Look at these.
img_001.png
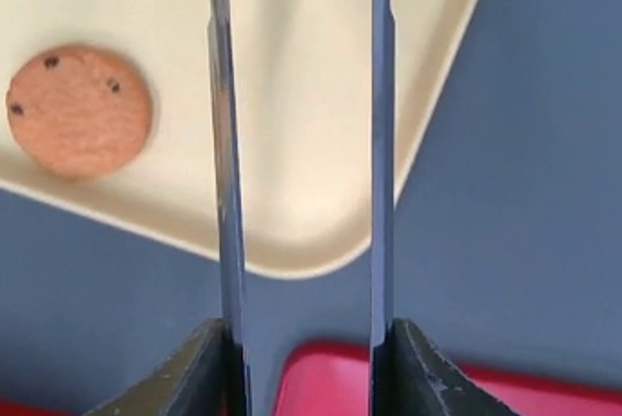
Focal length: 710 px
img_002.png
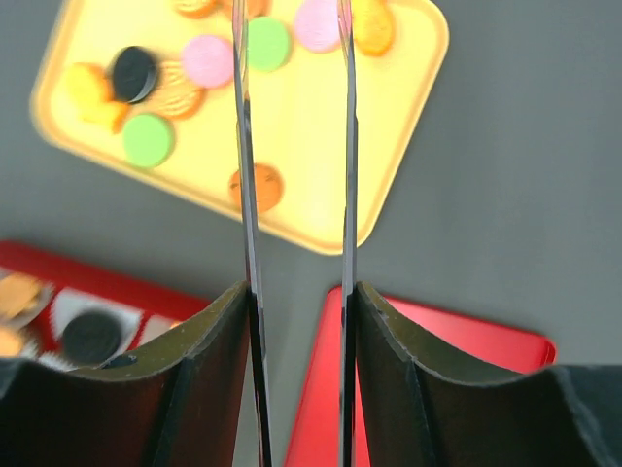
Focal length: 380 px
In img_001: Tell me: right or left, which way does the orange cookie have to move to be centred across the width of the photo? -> right
